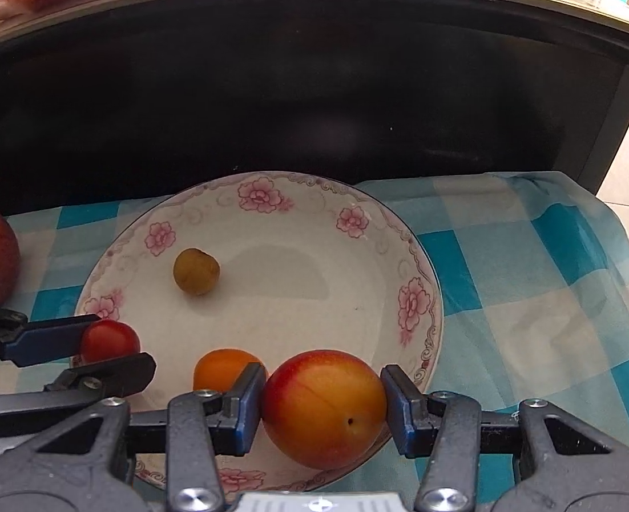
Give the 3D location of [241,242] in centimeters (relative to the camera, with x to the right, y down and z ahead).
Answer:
(-4.1, -0.8, 24.0)

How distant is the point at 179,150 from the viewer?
0.859 feet

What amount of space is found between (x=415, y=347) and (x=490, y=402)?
50mm

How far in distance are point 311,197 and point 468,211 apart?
0.326 feet

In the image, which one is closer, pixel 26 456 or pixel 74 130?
pixel 26 456

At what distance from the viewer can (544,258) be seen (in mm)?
225

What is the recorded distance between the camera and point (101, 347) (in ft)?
0.527

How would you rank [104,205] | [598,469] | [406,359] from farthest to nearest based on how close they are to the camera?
[104,205]
[406,359]
[598,469]

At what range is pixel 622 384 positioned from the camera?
0.535ft

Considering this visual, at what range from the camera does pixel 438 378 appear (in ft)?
0.630

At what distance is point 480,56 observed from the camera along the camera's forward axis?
0.676 ft

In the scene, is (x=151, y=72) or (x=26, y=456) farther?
(x=151, y=72)

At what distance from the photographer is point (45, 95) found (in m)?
0.225

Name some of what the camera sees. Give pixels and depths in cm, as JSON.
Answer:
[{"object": "nectarine", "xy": [323, 406], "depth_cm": 11.2}]

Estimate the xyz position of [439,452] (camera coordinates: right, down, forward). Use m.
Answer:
(0.023, 0.036, 0.070)

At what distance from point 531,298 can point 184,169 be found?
0.228 m

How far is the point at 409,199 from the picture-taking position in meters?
0.264

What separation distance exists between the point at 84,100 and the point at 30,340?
0.163m
